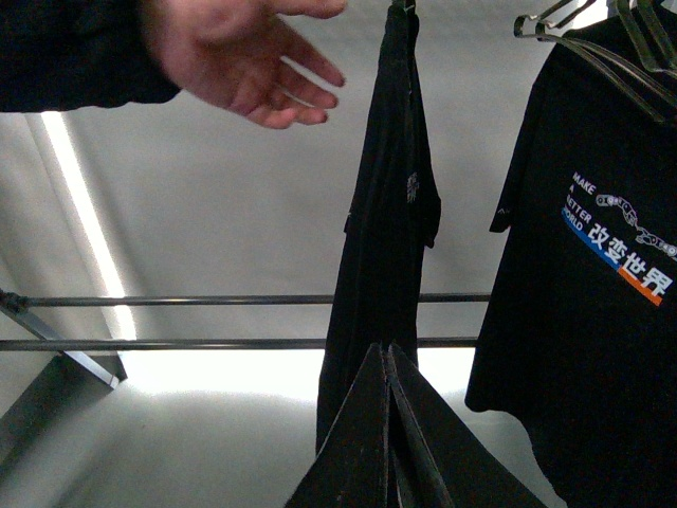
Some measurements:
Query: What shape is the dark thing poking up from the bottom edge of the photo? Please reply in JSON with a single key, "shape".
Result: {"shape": "triangle"}
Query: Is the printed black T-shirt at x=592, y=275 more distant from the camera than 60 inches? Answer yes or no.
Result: No
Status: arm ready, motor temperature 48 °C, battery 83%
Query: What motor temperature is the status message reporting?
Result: The motor temperature is reported as 48 °C.
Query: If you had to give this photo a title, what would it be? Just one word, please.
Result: Clothes
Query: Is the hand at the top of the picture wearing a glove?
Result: No, the hand is bare.
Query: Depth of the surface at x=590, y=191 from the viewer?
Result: 23.4 inches
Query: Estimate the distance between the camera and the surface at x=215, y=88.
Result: 12.1 inches
